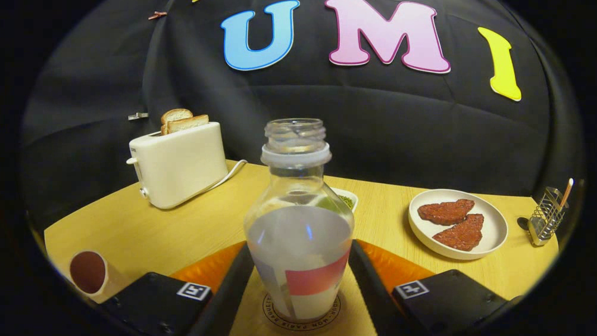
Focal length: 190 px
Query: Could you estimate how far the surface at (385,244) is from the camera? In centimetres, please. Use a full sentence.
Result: The surface at (385,244) sits 21.5 cm from the camera.
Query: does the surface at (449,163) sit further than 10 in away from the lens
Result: yes
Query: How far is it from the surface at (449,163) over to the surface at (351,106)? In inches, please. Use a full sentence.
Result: As the crow flies, the surface at (449,163) to the surface at (351,106) is 13.2 in.
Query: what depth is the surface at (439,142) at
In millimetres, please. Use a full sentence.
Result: Looking through the camera, the surface at (439,142) is about 420 mm away.
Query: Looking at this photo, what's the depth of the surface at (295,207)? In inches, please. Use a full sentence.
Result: From the lens, the surface at (295,207) is about 3.8 in away.
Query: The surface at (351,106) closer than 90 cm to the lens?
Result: yes
